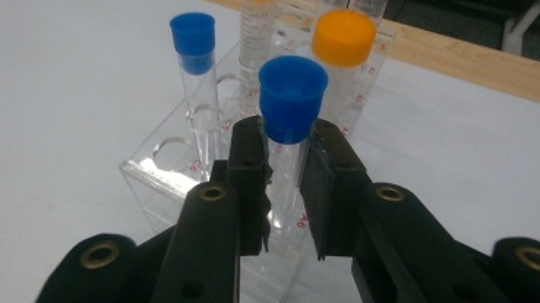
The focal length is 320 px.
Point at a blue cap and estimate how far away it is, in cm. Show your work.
Location: (293, 78)
Opposite edges: (293, 56), (293, 142)
Apparent size = 142 - 56 = 86 px
Real size ≈ 2.0 cm
Distance from the camera = focal length * real size / apparent size = 320 * 2.0 / 86 = 7.4 cm
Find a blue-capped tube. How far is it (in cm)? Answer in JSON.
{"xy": [192, 25], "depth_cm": 11.5}
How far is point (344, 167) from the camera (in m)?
0.075
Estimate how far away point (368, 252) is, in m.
0.071
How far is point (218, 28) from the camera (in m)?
0.312
